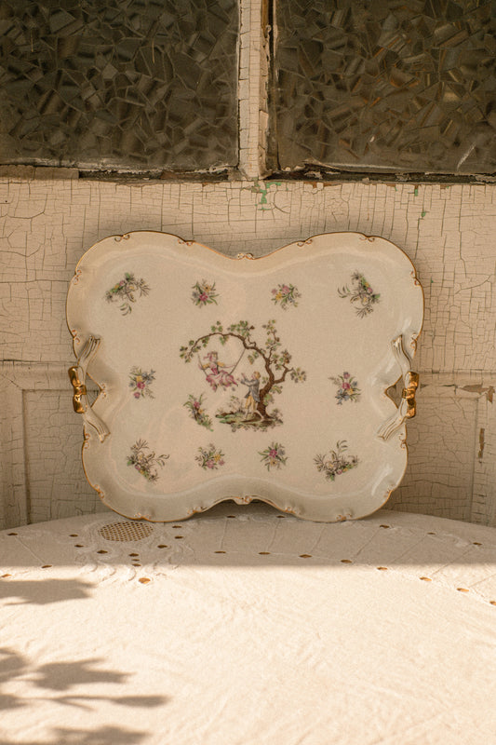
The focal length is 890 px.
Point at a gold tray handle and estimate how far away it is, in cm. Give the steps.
Pixel: (82, 388)
Opposite edges: (88, 338), (101, 441)
Apparent size = √((101 − 88)² + (441 − 338)²) = 104 px
Physical size ≈ 12.1 cm
Distance = focal length × physical size ÷ apparent size = 890 × 12.1 ÷ 104 = 103.5 cm
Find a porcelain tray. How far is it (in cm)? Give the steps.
Pixel: (243, 374)
Opposite edges: (73, 374), (413, 374)
Apparent size = 413 − 73 = 340 px
Physical size ≈ 40.2 cm
Distance = focal length × physical size ÷ apparent size = 890 × 40.2 ÷ 340 = 105.2 cm
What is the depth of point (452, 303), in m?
1.111
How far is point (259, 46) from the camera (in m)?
1.078
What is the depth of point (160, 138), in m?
1.101
